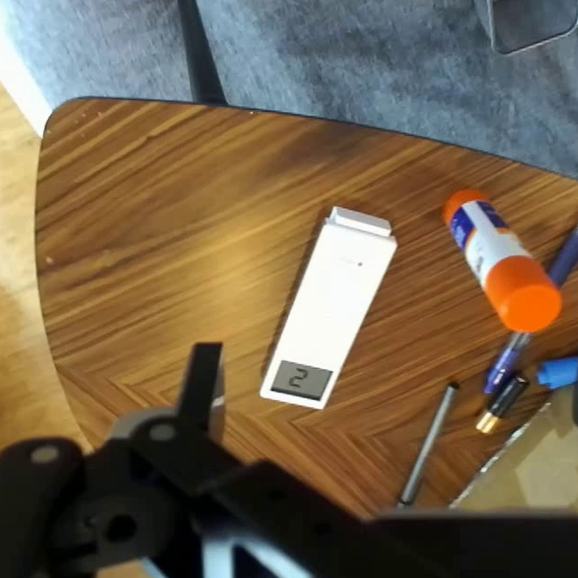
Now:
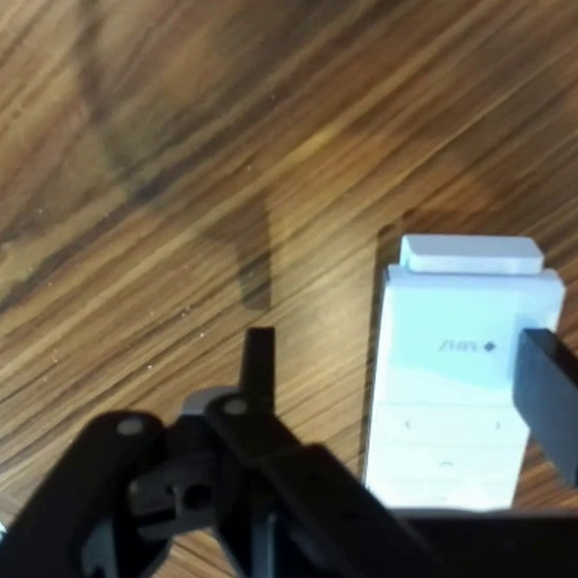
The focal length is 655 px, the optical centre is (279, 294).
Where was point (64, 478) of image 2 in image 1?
on the gripper
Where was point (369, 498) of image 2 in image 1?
on the gripper
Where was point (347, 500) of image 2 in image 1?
on the gripper
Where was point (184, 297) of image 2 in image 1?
[187, 282]
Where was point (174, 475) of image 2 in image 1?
on the gripper
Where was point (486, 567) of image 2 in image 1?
on the gripper
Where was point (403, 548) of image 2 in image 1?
on the gripper
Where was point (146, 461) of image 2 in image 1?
on the gripper
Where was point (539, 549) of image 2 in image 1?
on the gripper
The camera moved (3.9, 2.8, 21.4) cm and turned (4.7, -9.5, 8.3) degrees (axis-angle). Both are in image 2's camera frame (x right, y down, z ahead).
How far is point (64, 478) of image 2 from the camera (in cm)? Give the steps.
Same point in image 1: it moves with the camera, so can't triangulate
Estimated depth: about 10.1 cm
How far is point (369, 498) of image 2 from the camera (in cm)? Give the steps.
Same point in image 1: it moves with the camera, so can't triangulate
Estimated depth: about 9.1 cm
